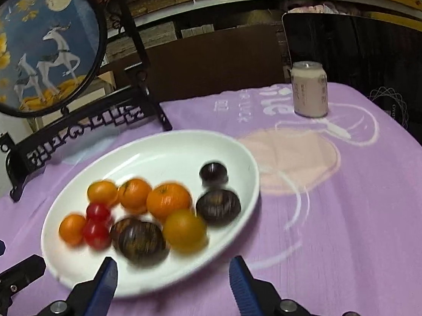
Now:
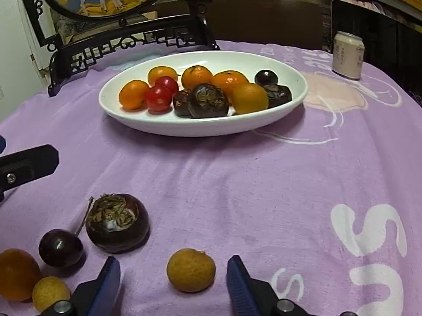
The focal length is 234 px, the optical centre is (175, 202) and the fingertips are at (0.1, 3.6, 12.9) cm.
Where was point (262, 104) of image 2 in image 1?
[200, 238]
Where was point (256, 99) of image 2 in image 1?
[190, 235]
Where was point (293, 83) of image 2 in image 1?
[243, 174]
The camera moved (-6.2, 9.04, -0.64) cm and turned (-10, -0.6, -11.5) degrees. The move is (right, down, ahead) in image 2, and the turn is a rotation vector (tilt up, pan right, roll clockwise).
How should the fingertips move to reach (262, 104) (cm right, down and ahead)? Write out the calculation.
In image 1: (200, 238)
Lens distortion: too large to triangulate
Depth ≈ 19.2 cm
Right of the camera ≈ 8.1 cm
Down from the camera ≈ -9.0 cm
Offset = (right, down, depth) − fingertips = (8.1, -9.0, 19.2) − (0.1, 3.6, 12.9) = (8.0, -12.6, 6.3) cm
If I closed now, would that point be between the fingertips? no
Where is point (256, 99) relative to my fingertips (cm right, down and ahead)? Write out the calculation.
In image 1: (190, 235)
Lens distortion: too large to triangulate
Depth ≈ 19.0 cm
Right of the camera ≈ 7.4 cm
Down from the camera ≈ -9.4 cm
Offset = (right, down, depth) − fingertips = (7.4, -9.4, 19.0) − (0.1, 3.6, 12.9) = (7.3, -13.0, 6.1) cm
If I closed now, would that point be between the fingertips? no
